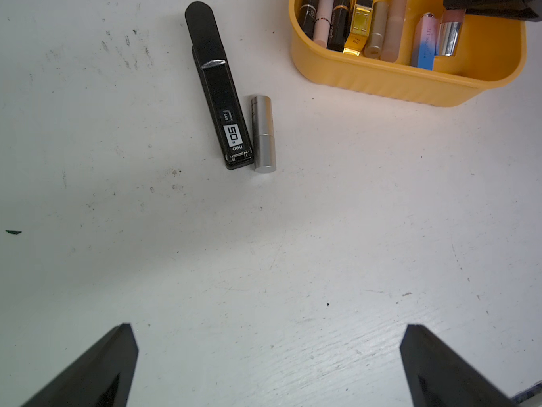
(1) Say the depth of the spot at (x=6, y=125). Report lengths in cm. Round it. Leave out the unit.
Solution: 28
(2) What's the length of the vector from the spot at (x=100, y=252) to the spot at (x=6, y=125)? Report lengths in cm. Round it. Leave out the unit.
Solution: 16
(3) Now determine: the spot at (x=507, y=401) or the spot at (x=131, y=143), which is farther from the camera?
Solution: spot at (x=131, y=143)
